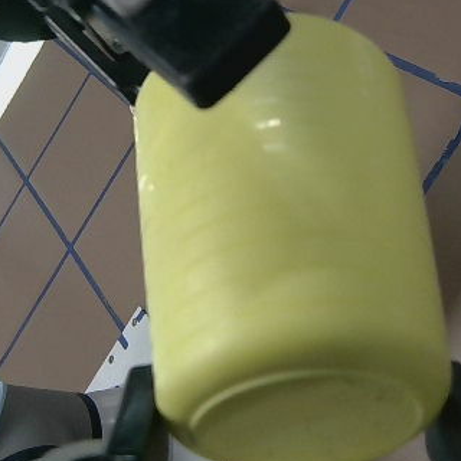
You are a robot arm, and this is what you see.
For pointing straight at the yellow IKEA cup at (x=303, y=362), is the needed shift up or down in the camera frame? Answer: Up
